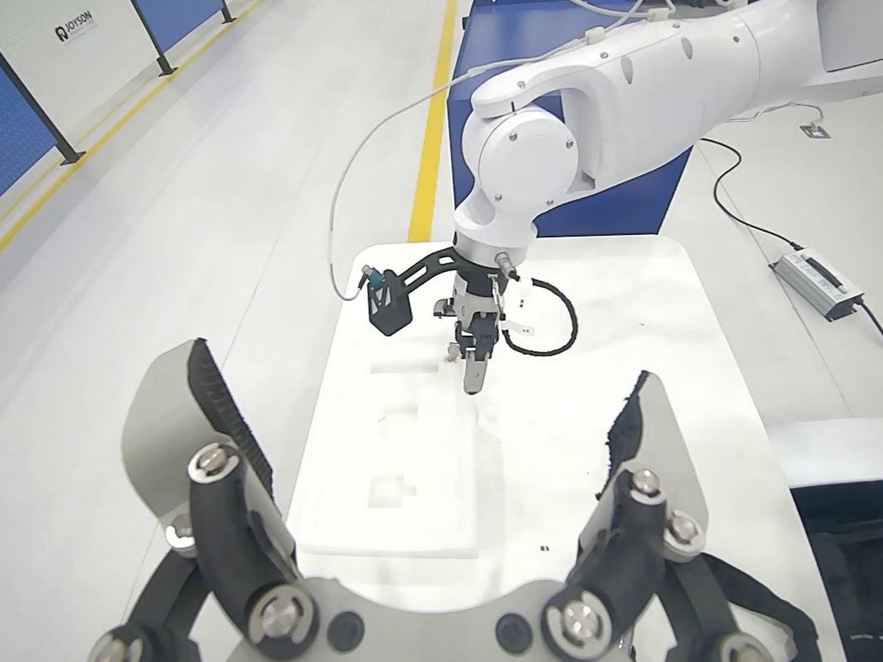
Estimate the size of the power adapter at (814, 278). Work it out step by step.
True size ≈ 28.2 cm
Edge pixels: (787, 254), (852, 312)
Size in the image = √((852 - 787)² + (312 - 254)²) = 87 px
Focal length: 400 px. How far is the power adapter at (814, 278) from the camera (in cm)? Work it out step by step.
Depth = focal length × true size / size in the image = 400 × 28.2 / 87 = 129.7 cm
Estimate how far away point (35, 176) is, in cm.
243.4
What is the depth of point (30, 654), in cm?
91.1
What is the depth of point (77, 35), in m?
2.480
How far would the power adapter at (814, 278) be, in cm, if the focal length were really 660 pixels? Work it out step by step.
Depth = focal length × true size / size in the image = 660 × 28.2 / 87 = 213.9 cm
